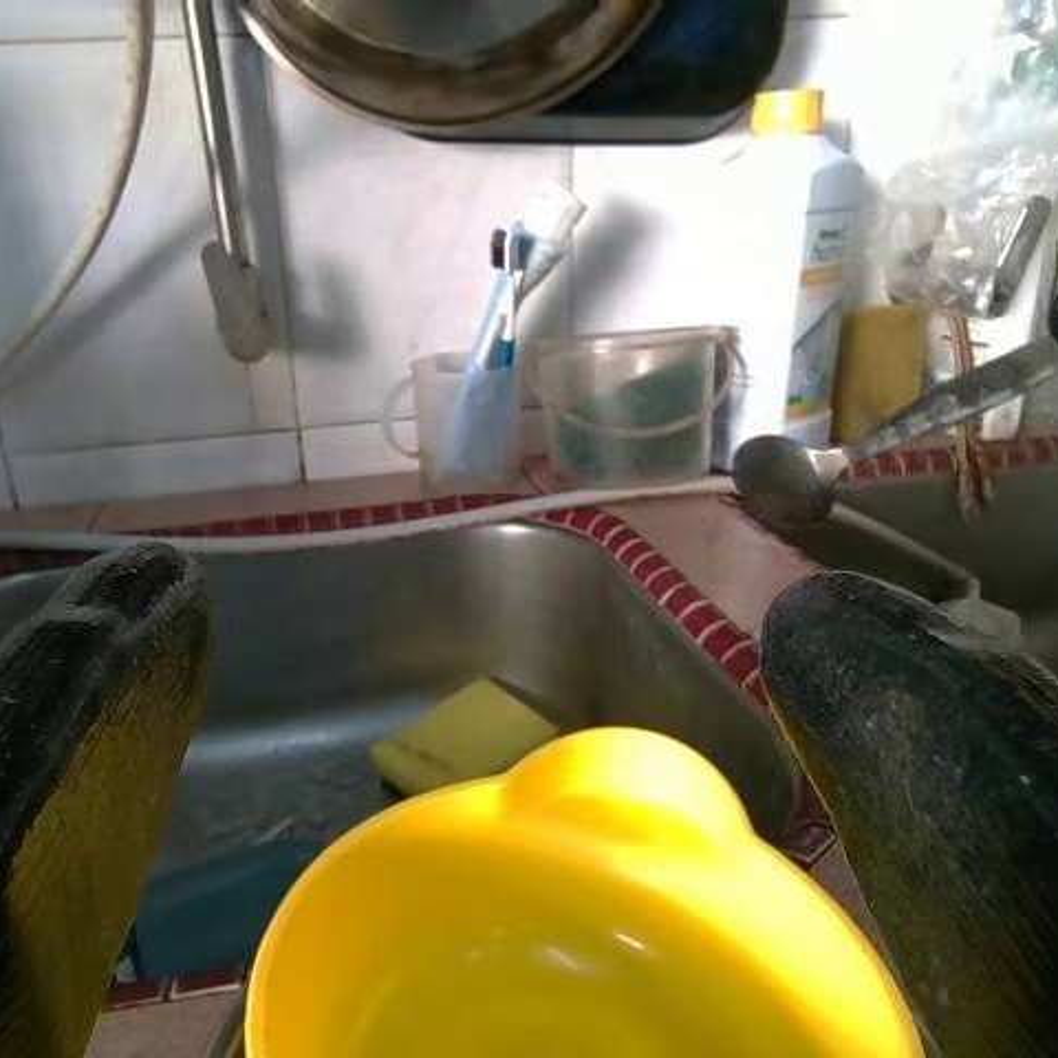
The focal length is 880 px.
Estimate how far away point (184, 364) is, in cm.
58.0
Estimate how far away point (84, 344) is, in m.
0.56
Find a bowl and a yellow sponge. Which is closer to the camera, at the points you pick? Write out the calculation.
Bowl: pixel (587, 902), depth ≈ 19.7 cm
Yellow sponge: pixel (479, 728), depth ≈ 54.5 cm
Depths: 19.7 < 54.5
Answer: bowl
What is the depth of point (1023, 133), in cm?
55.9
